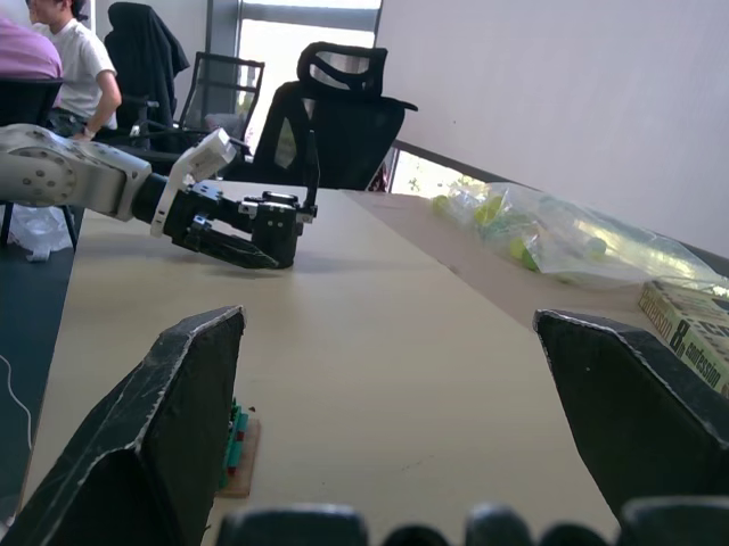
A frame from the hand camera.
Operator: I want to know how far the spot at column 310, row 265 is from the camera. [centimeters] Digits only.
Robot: 47.8
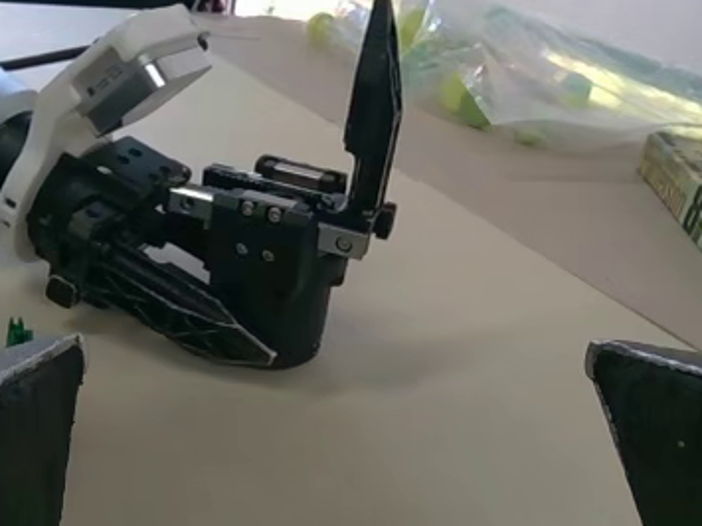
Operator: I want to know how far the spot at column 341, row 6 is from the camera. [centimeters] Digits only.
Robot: 81.3
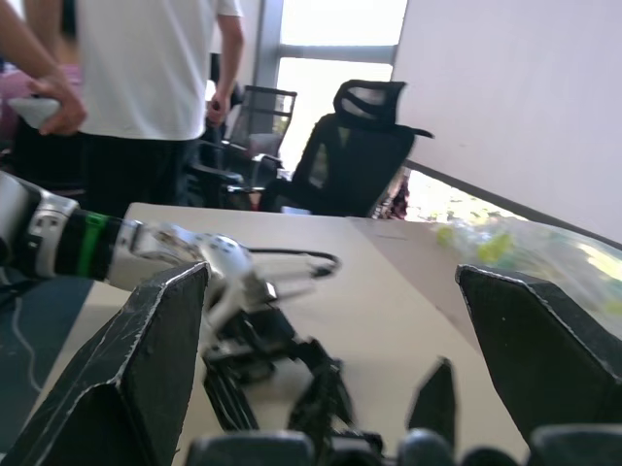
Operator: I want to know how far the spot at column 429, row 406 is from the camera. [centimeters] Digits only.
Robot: 18.2
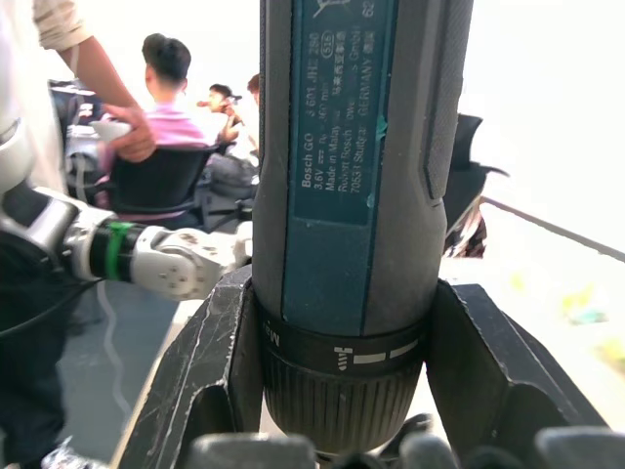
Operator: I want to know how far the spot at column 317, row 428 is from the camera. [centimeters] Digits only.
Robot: 8.3
